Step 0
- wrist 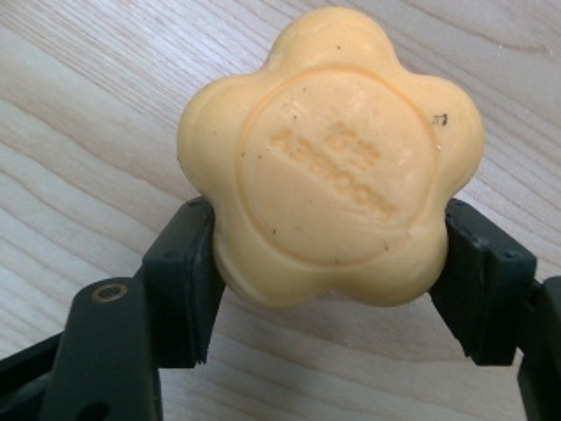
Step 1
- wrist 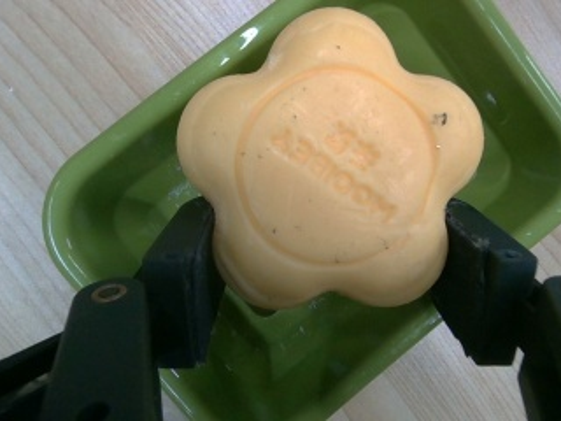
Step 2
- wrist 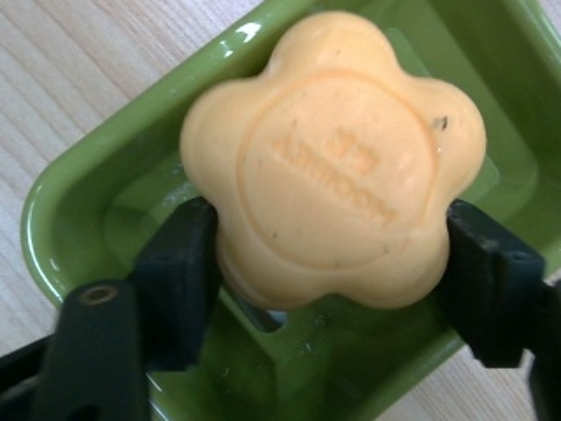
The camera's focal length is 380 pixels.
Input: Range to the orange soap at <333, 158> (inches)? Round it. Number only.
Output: 3
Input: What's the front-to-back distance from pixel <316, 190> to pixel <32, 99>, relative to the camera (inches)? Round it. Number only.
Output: 2
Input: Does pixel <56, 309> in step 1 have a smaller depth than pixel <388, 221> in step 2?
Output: No
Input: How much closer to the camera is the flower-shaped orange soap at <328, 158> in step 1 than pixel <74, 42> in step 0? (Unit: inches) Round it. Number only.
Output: 2
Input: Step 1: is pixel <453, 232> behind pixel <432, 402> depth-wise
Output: No
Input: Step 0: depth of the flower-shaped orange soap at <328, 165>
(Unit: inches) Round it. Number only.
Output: 3
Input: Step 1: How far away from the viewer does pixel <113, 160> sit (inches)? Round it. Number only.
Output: 4
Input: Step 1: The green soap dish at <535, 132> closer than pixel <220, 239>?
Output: No
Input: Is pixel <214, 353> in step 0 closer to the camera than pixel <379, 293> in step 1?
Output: No
